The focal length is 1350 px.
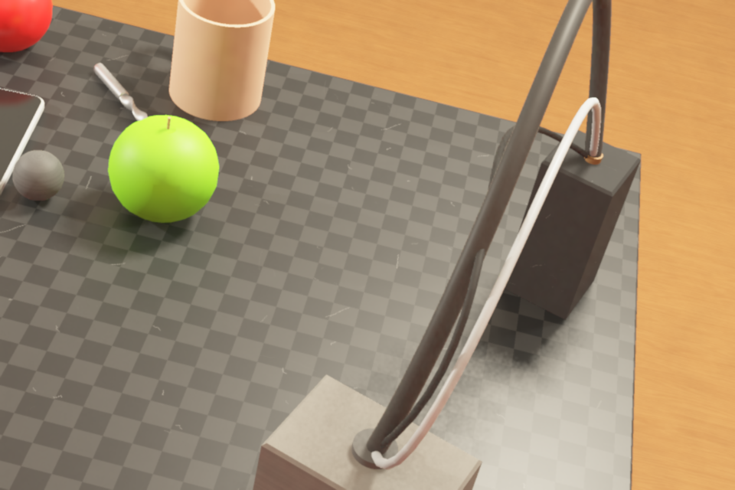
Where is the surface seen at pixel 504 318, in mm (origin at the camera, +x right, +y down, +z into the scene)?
(104, 56, 1026)

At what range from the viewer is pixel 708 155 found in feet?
8.00

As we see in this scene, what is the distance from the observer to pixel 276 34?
2.48 metres

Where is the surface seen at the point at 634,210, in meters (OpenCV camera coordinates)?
(0.229, -0.029, 1.160)

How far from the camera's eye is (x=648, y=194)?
2.31 meters

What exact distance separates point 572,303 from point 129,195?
0.34 metres

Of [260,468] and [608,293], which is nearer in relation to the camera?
[260,468]

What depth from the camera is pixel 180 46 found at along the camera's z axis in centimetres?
112.3

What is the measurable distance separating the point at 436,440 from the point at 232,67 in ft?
1.44

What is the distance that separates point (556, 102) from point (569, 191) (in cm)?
153.9

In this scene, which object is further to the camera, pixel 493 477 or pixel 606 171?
pixel 606 171

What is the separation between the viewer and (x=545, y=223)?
1.00 m

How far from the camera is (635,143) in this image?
2.42 metres

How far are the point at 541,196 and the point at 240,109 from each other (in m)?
0.45

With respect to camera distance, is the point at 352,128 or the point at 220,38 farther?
the point at 352,128

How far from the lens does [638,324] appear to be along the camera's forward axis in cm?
205.1

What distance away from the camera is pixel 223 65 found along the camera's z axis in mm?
1114
